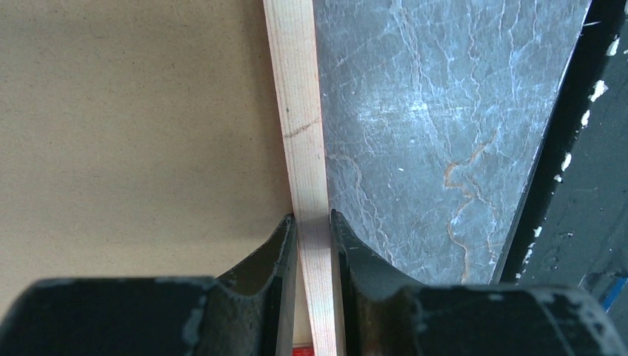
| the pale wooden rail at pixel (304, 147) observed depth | 12 centimetres. |
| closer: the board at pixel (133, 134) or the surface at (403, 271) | The board at pixel (133, 134). |
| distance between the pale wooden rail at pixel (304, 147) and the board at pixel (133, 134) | 7 centimetres. |
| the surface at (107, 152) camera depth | 13 centimetres. |
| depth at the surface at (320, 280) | 16 centimetres. |
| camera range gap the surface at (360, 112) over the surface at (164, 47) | 2 centimetres. |
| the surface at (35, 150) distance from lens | 13 centimetres. |
